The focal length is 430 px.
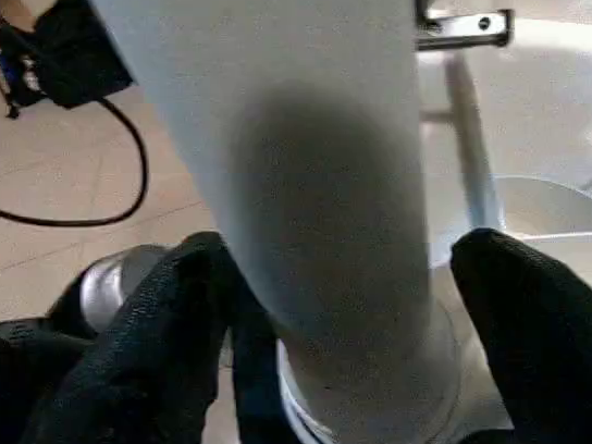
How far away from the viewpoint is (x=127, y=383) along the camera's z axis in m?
0.063

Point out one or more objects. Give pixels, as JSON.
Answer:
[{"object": "leg", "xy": [327, 164]}]

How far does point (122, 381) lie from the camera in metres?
0.063

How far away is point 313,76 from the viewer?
0.190ft

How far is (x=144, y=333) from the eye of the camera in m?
0.069

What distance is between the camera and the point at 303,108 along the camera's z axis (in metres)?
0.058
